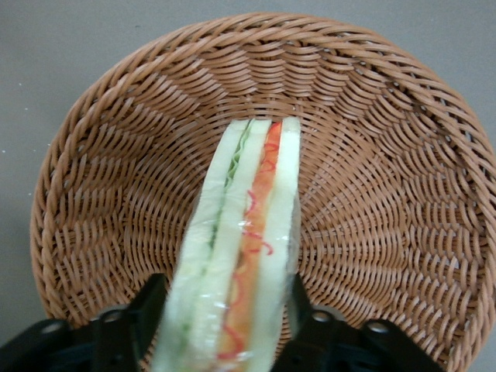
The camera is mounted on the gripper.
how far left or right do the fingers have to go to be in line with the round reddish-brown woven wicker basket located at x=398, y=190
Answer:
11.9 centimetres right
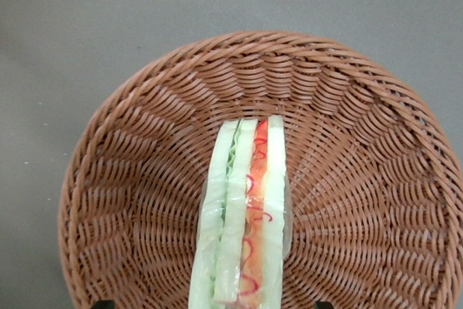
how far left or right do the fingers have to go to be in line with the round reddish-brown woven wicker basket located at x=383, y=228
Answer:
12.8 centimetres right
